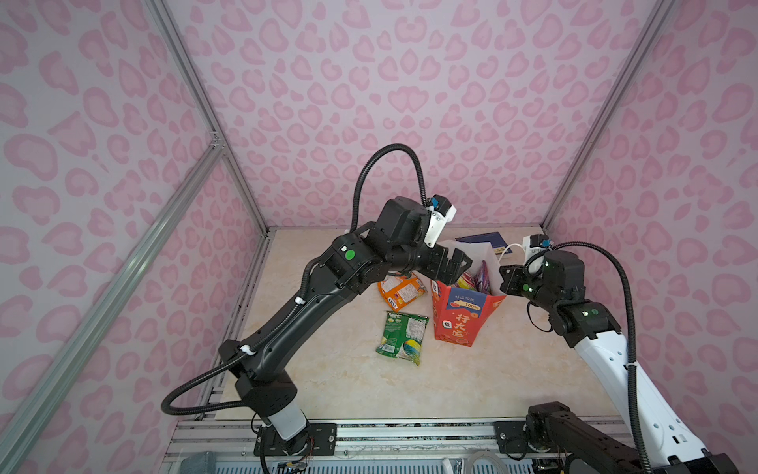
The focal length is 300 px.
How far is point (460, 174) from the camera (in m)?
1.083
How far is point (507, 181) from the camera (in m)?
1.105
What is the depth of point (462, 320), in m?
0.815
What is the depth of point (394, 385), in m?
0.837
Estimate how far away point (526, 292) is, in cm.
64.2
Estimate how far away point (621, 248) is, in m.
0.895
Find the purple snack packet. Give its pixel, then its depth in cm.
(482, 282), 84.3 cm
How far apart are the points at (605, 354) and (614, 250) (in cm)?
60.0
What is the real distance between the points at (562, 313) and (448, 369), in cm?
43.0
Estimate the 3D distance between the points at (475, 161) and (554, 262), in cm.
59.6
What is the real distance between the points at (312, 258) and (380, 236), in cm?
73.4
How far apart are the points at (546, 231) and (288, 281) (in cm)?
108.1
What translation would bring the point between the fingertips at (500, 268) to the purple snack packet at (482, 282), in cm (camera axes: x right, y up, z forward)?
-2.3, -4.6, 7.8
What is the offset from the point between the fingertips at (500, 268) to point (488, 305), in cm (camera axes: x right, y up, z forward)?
-3.8, -9.4, -2.3
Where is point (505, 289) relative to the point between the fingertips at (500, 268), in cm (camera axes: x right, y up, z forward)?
-2.7, -4.4, -9.8
